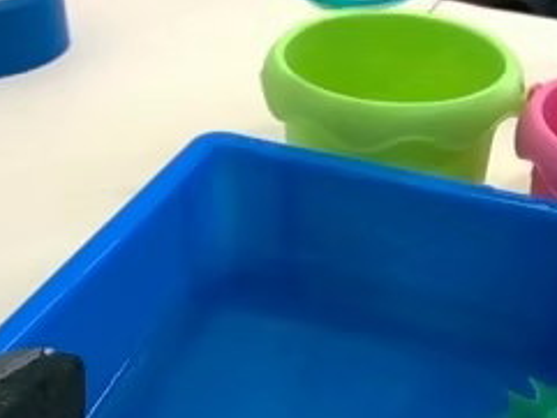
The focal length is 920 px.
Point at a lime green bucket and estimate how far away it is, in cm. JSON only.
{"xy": [403, 112], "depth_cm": 35.4}
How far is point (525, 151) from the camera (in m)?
0.354
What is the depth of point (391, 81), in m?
0.429
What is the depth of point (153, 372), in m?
0.334
